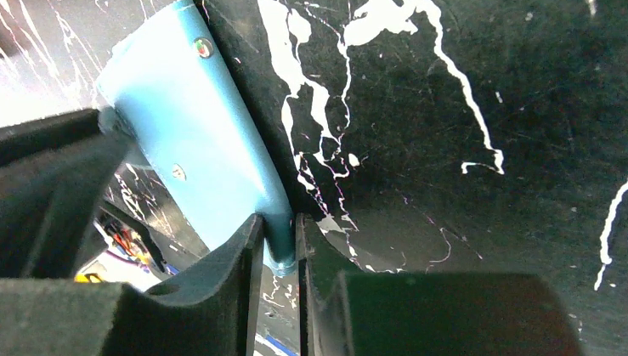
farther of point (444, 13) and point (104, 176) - Point (104, 176).
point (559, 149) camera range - 8.0 cm.
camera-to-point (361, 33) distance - 9.1 cm.
